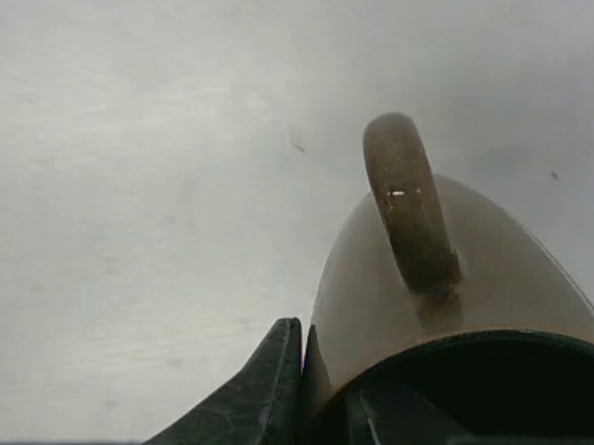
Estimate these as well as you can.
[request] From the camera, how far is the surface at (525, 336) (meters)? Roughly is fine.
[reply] About 0.09 meters from the camera.
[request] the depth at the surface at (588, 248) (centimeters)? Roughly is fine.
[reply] Maybe 28 centimeters.
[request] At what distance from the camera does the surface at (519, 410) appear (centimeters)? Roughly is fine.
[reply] I'd estimate 14 centimeters.
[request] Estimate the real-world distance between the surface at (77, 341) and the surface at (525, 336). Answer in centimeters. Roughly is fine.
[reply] Looks like 25 centimeters.
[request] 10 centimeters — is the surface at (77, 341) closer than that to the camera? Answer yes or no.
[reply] No
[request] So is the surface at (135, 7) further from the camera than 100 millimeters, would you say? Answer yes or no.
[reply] Yes
